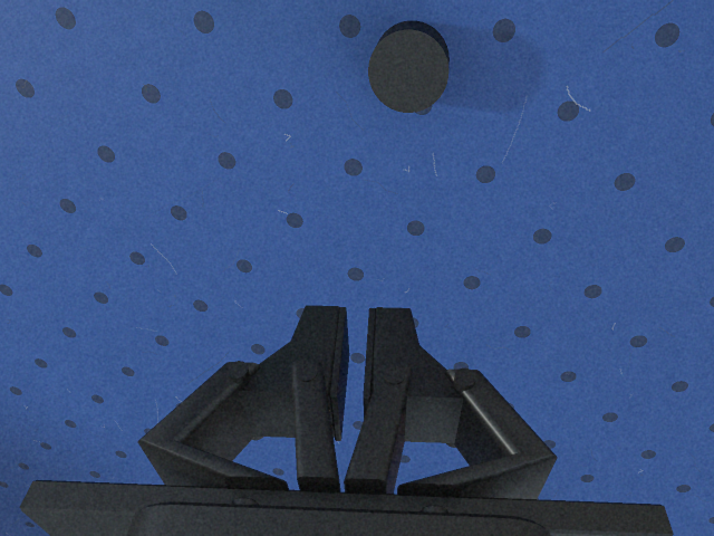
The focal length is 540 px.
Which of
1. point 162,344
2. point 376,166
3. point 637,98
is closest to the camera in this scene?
point 637,98

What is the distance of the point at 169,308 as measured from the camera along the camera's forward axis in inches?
11.63

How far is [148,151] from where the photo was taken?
0.795ft

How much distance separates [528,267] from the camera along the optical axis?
24.6cm

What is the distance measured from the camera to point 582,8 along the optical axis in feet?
0.604

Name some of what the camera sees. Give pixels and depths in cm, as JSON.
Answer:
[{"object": "cap", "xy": [409, 67], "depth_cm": 18.8}]

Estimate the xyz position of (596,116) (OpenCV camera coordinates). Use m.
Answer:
(0.092, -0.058, 0.204)

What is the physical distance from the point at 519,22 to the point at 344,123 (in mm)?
76

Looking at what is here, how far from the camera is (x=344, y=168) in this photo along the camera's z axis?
232 millimetres

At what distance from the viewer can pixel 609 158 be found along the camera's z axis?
0.212 metres

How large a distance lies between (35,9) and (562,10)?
0.654 feet

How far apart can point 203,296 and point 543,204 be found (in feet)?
0.577

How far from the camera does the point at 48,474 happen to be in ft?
1.346

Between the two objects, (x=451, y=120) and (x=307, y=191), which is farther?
(x=307, y=191)

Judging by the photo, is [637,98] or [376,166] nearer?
[637,98]

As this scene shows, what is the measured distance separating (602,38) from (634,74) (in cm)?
1.8

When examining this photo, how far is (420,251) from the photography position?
25.0cm

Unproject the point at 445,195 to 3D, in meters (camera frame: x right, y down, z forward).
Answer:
(0.039, -0.031, 0.232)
